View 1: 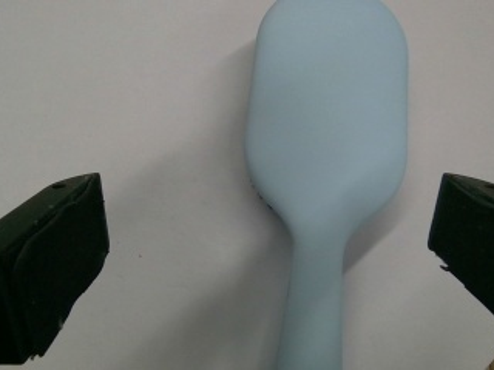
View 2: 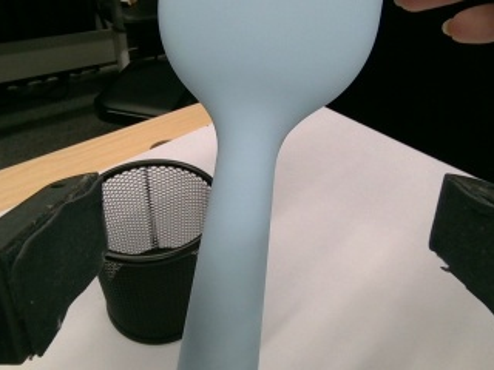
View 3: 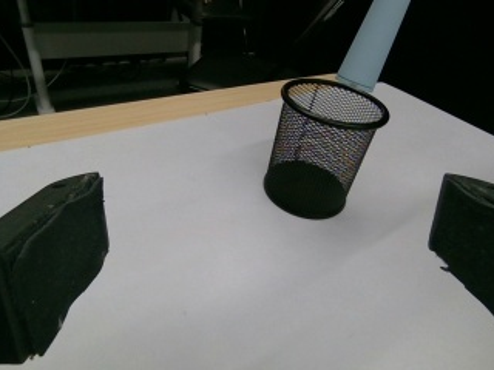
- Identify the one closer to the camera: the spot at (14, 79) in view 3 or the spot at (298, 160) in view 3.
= spot at (298, 160) in view 3
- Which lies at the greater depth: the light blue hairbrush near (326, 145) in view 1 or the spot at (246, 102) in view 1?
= spot at (246, 102) in view 1
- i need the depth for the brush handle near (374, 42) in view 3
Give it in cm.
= 23.6
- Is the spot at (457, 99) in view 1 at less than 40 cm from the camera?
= Yes.
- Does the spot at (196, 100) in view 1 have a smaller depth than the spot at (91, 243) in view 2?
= No.
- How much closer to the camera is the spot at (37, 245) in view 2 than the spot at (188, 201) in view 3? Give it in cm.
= 23.6
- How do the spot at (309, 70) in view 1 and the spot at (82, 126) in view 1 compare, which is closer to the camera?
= spot at (309, 70) in view 1
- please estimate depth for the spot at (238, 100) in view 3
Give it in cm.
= 52.1
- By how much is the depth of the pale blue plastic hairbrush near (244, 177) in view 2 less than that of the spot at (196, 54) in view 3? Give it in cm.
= 165.4
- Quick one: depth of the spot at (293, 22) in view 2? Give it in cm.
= 9.7
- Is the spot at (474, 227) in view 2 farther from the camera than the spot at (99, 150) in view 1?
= No.
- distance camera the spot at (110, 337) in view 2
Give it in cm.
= 23.6
